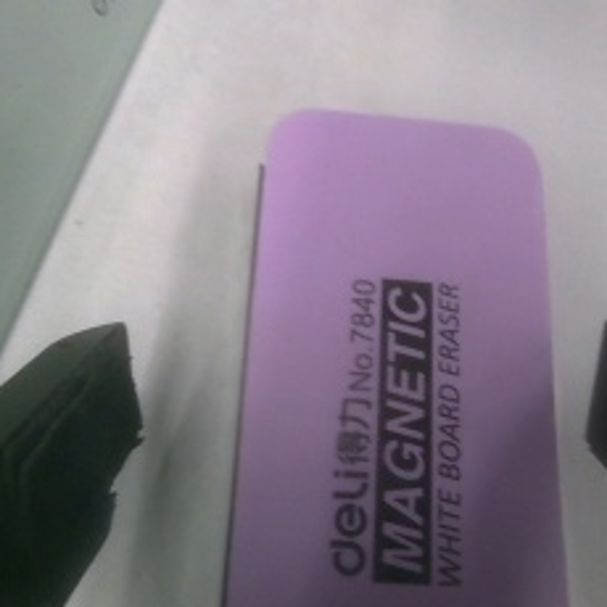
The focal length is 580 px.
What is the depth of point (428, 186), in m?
0.101
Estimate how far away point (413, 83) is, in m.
0.141
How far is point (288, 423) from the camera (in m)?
0.088
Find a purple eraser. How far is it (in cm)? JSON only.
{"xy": [397, 526], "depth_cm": 8.5}
